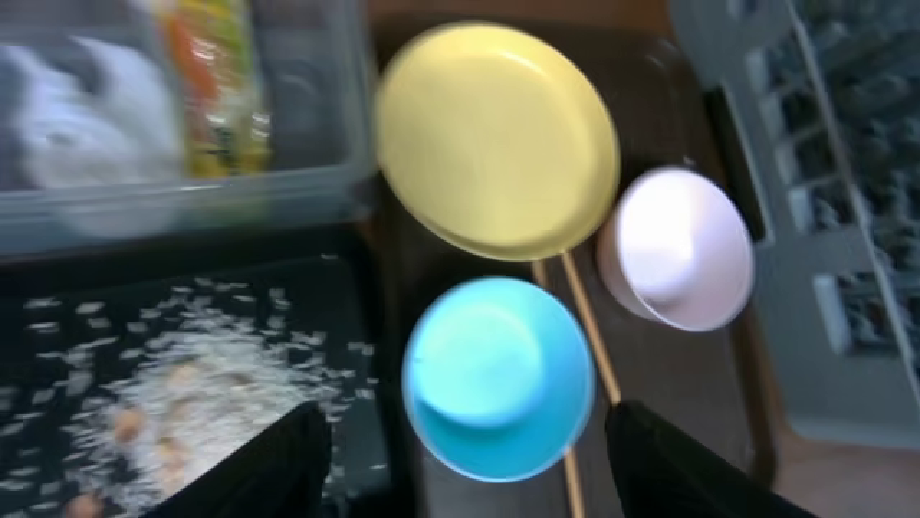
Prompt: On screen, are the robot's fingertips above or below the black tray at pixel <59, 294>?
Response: The robot's fingertips appear below the black tray at pixel <59, 294> in the photo.

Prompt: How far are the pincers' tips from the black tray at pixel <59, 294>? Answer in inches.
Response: The black tray at pixel <59, 294> is located 11 in from the end effector's fingertips.

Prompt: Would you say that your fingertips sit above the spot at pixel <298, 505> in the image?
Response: Yes.

